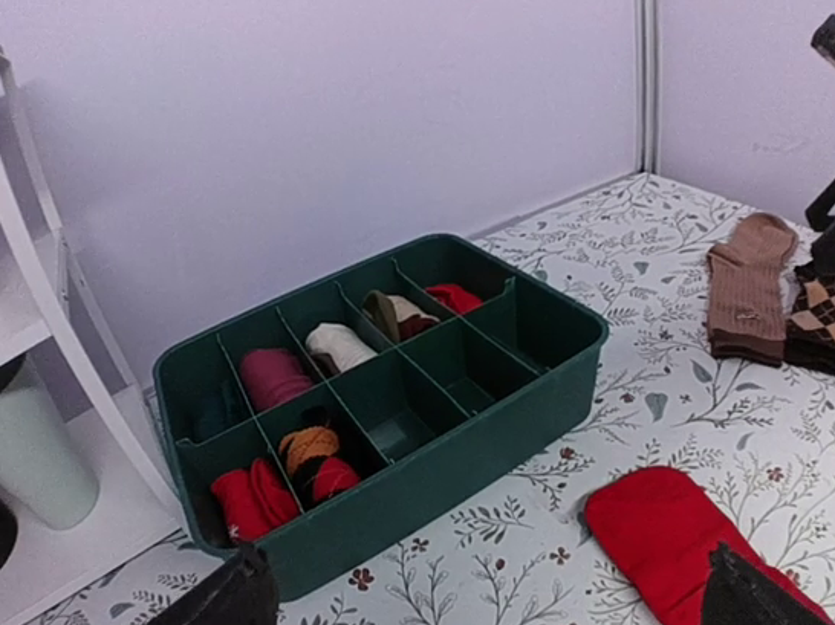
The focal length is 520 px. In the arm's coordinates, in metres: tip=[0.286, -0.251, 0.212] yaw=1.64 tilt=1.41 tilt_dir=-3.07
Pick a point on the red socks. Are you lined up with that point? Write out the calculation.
Red socks: pixel (673, 537)
Where the gripper would land, going straight down: below the picture
Error right in the picture ≈ 0.107 m
Error up in the picture ≈ 0.120 m
Picture right, in the arm's axes = (cos(yaw), sin(yaw)) = (cos(1.64), sin(1.64)) = (-0.069, 0.998)
Picture up, in the arm's axes = (-sin(yaw), cos(yaw)) = (-0.998, -0.069)
Move = error right × picture right + error up × picture up = 0.107 × (-0.069, 0.998) + 0.120 × (-0.998, -0.069) = (-0.127, 0.099) m
New position = tip + move = (0.286, -0.251) + (-0.127, 0.099) = (0.159, -0.152) m
Distance to move = √((-0.127)² + 0.099²) = 0.161 m
Lined up (within 0.02 m)? 0.161 ≥ 0.02, so no
